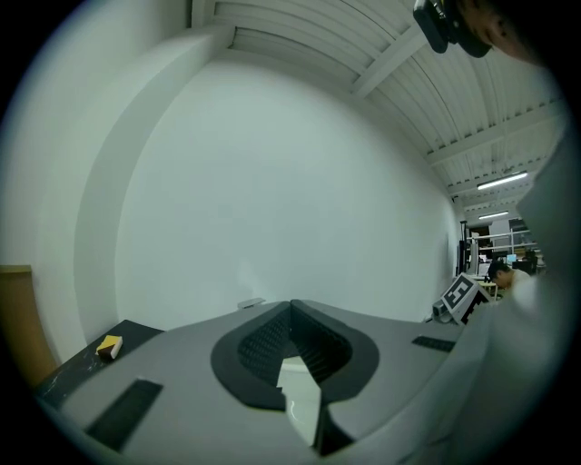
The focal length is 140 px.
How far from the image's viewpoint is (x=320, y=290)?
62.0cm

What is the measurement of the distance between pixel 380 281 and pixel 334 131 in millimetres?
1078

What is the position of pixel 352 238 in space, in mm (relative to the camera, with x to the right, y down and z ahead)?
(348, 31, 732)

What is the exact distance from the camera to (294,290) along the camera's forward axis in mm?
575

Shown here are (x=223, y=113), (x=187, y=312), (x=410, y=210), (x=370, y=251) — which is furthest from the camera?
(x=410, y=210)

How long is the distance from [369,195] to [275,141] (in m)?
0.679

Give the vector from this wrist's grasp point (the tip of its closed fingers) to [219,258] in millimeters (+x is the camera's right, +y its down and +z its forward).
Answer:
(-279, 43, 370)

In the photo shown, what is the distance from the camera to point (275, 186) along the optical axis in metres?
0.592

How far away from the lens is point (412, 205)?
1.124 metres

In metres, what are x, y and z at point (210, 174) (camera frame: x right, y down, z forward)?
(-0.333, -0.240, 0.493)

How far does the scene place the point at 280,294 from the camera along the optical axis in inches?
21.69

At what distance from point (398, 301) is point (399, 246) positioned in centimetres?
46.0

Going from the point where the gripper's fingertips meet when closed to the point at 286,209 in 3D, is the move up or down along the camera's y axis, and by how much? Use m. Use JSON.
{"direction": "up", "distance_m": 0.159}

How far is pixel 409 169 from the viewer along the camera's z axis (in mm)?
1251

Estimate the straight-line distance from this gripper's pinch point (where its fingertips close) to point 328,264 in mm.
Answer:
579

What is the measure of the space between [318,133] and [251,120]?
0.409 meters

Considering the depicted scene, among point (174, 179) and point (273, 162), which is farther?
point (273, 162)

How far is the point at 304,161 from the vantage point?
668 mm

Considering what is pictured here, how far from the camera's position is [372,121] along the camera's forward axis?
42.20 inches

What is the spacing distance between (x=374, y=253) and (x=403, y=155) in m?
1.414

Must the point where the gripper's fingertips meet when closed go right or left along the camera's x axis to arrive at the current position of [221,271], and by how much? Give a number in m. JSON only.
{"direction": "left", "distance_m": 0.272}

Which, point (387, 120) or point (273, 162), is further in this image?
point (387, 120)

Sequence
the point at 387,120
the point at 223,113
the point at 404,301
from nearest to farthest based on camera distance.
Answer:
the point at 223,113, the point at 404,301, the point at 387,120

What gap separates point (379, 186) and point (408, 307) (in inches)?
44.60

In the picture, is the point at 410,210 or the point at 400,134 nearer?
the point at 410,210

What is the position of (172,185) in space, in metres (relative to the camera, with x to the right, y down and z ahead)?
(-0.472, -0.190, 0.433)

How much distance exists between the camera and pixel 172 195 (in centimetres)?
43.2
